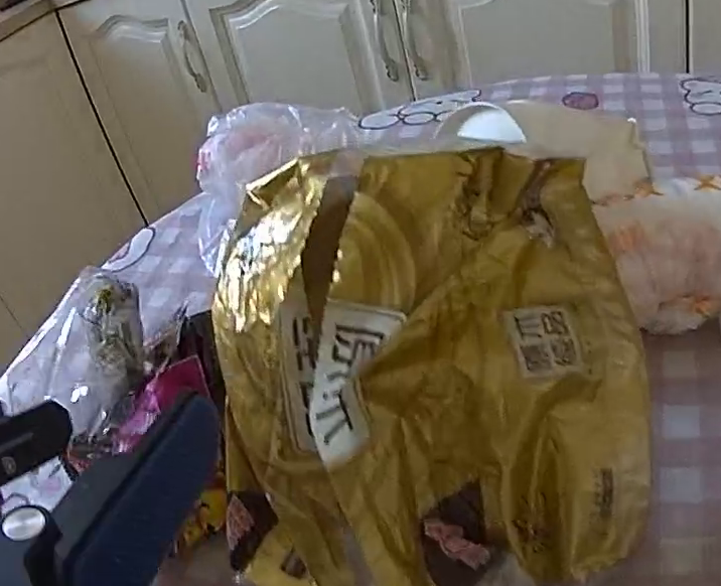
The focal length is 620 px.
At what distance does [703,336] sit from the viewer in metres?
0.203

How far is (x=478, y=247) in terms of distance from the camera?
14.9 centimetres

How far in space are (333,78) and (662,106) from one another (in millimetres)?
712

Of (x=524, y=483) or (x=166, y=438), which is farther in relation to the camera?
(x=524, y=483)

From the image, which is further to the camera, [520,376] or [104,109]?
[104,109]

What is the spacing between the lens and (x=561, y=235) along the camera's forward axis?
171 mm

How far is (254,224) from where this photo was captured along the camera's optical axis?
17.4 cm

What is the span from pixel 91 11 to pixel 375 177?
48.71 inches

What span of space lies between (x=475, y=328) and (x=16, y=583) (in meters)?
0.116

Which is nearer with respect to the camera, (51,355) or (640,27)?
(51,355)

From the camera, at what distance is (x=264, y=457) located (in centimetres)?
15.1

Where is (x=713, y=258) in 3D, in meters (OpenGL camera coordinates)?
(0.118, 0.009, -0.185)

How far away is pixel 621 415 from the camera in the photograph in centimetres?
15.8

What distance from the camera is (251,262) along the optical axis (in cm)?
16.4

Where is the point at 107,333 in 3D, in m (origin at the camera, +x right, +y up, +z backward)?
(-0.094, -0.017, -0.217)

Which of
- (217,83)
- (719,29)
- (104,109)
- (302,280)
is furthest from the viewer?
(104,109)

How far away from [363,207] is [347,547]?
3.14 inches

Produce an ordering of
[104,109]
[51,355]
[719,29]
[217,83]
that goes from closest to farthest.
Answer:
[51,355] < [719,29] < [217,83] < [104,109]

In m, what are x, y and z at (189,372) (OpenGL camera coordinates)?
(-0.062, -0.029, -0.217)

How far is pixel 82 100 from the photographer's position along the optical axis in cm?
126.7

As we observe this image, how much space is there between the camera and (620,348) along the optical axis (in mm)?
164

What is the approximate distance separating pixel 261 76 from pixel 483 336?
97.6 centimetres

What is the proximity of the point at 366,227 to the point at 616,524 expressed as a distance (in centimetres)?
10.2
